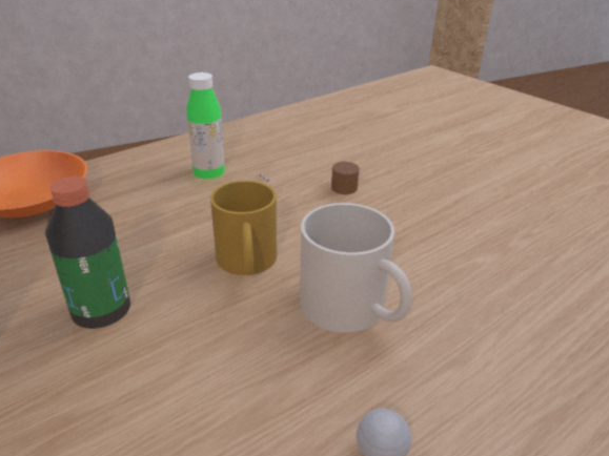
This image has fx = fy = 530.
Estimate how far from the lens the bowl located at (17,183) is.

71.9 cm

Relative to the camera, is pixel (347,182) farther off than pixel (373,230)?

yes

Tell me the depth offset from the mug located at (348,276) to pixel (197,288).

8.6 cm

